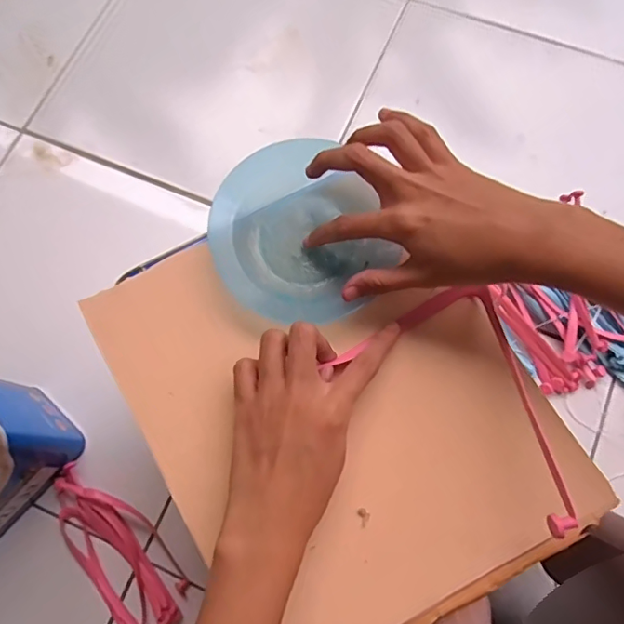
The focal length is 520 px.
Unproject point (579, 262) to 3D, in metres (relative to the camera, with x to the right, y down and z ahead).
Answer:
(0.140, -0.026, 0.276)

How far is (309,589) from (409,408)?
12.5 cm

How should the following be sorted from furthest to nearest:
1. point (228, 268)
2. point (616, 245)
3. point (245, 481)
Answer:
point (228, 268)
point (245, 481)
point (616, 245)

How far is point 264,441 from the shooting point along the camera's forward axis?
0.305 m

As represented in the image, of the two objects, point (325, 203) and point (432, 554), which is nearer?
point (432, 554)

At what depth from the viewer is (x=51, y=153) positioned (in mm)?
673

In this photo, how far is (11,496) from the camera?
507 millimetres

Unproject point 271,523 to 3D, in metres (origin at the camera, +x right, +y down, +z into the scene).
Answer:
(-0.022, 0.114, 0.281)

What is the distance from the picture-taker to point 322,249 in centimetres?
36.8

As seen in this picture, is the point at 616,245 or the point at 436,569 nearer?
the point at 616,245

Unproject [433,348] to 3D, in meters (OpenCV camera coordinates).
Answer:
(0.081, 0.024, 0.348)

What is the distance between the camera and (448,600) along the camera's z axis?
307mm

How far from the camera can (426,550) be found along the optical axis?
317mm

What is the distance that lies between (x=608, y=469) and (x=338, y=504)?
383 millimetres

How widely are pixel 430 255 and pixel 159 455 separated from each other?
21.1cm

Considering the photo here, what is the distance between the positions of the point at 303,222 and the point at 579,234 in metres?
0.176

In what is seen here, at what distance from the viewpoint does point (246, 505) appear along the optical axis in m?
0.289

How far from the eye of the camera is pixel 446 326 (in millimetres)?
354

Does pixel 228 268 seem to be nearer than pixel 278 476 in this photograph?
No

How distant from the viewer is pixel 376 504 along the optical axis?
0.327 meters

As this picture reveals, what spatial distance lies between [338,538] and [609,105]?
0.636m

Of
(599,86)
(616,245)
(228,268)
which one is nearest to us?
(616,245)

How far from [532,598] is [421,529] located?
268 millimetres
